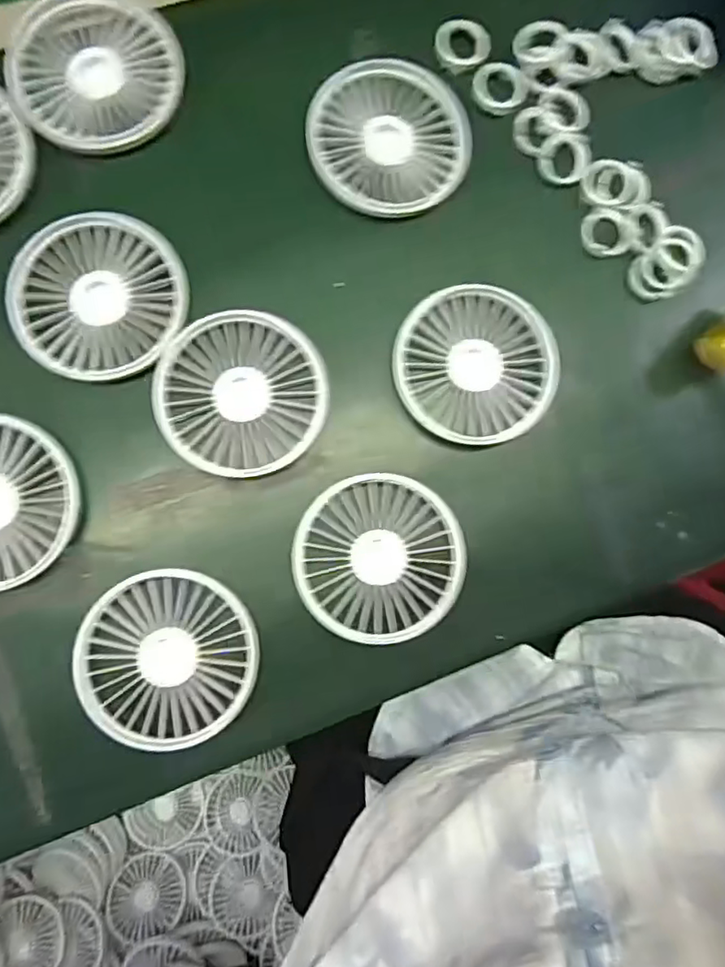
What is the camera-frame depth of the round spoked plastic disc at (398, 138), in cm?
34.4
